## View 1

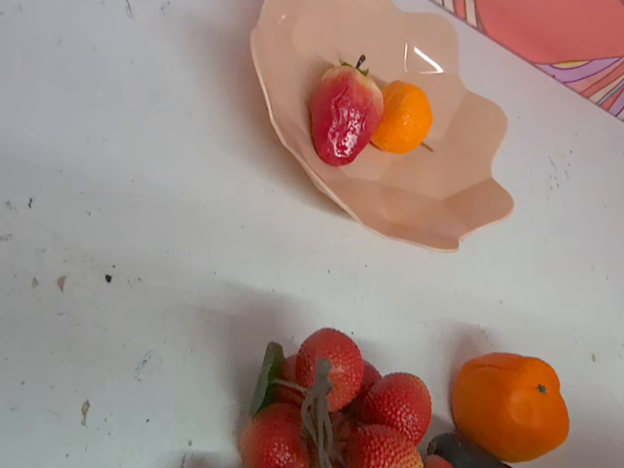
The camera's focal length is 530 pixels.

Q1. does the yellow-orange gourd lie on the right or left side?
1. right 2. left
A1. 1

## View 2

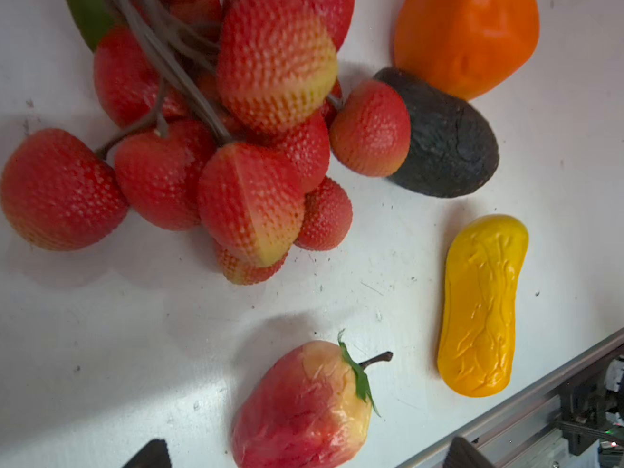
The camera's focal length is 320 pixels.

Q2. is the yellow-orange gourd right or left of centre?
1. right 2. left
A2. 1

